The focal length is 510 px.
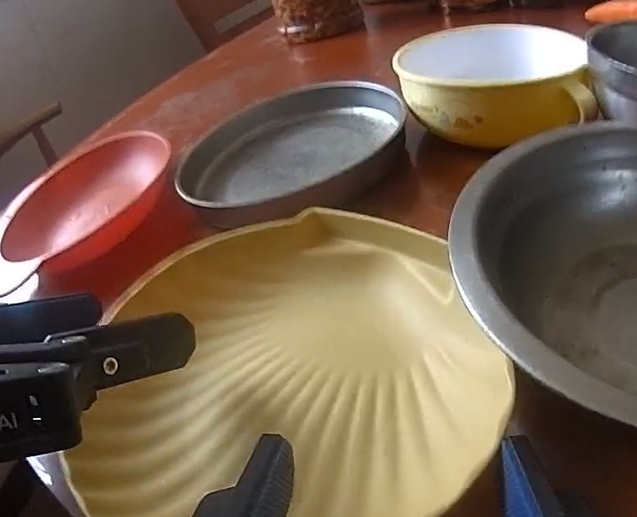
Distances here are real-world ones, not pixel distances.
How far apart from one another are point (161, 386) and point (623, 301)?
0.169m

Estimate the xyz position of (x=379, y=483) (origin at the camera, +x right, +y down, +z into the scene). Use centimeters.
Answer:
(1.6, 6.1, 13.0)

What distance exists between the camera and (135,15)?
127.7 cm

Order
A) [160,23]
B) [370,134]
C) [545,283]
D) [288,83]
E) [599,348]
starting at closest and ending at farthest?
[599,348] → [545,283] → [370,134] → [288,83] → [160,23]

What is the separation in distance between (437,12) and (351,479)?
0.549 m

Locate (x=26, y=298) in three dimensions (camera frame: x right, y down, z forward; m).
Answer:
(-0.180, 0.019, 0.277)

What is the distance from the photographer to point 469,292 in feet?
0.426

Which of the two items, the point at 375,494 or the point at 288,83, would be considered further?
the point at 288,83

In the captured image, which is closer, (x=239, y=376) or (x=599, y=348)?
(x=599, y=348)

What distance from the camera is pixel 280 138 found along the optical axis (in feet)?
1.108

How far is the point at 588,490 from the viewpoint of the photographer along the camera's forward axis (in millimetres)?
118

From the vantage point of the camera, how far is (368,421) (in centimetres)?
14.7

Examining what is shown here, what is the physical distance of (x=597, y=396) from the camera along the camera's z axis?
0.096 metres

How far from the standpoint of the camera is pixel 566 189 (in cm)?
18.0

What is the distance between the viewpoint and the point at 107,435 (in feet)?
0.502

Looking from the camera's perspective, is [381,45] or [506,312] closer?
[506,312]

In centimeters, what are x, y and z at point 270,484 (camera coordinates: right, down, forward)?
(-1.1, 4.6, 9.9)

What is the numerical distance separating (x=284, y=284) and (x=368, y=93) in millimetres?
172

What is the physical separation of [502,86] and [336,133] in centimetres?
12.3

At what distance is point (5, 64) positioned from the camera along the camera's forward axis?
0.965 meters

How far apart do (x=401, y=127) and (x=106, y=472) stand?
208mm

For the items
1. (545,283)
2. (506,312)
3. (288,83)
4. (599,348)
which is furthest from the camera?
(288,83)

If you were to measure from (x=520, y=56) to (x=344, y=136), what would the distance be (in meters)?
0.126
